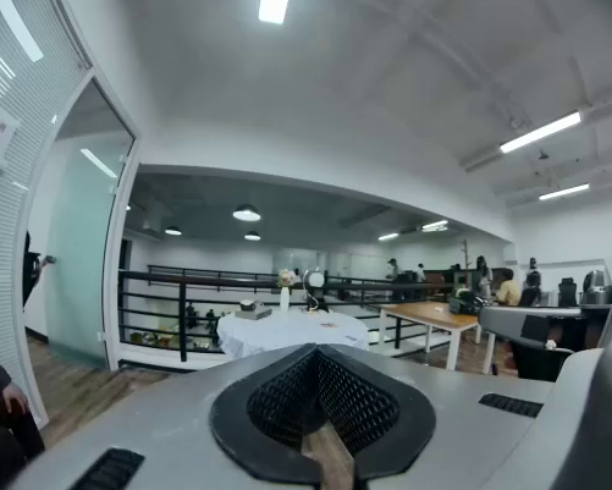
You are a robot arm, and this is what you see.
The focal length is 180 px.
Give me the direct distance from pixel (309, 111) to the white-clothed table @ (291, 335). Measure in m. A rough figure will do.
About 2.7 m.
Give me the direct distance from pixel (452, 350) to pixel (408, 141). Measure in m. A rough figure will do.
About 3.1 m.
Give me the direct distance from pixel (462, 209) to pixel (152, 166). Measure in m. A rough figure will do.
About 4.8 m.
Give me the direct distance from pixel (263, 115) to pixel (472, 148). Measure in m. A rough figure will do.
About 3.9 m.
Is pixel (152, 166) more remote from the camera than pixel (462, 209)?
no
